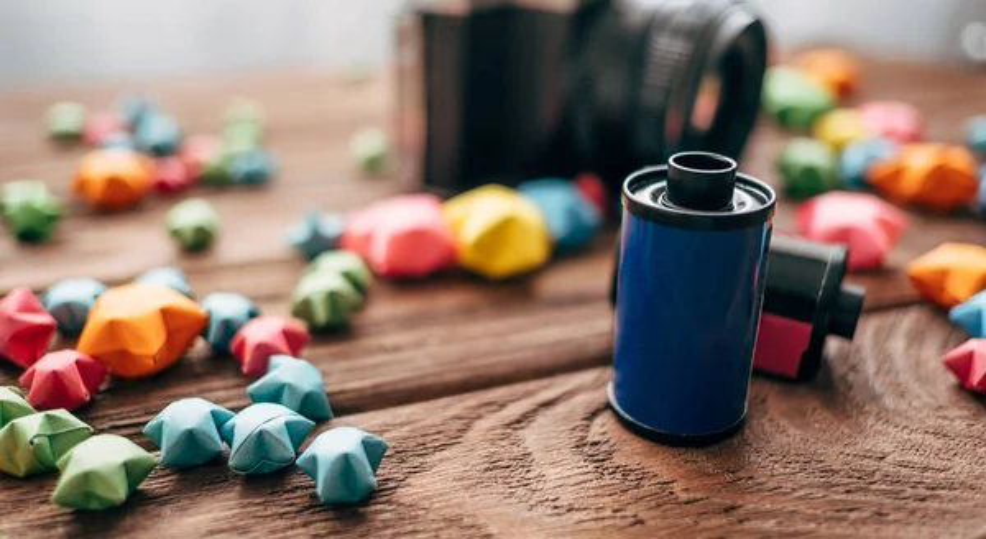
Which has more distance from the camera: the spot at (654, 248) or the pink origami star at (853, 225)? The pink origami star at (853, 225)
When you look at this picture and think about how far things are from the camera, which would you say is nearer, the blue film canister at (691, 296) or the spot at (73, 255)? The blue film canister at (691, 296)
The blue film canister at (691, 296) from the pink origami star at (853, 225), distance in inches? About 3.5 inches
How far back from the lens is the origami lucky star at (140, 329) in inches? About 10.3 inches
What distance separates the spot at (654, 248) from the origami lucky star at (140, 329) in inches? About 3.7 inches
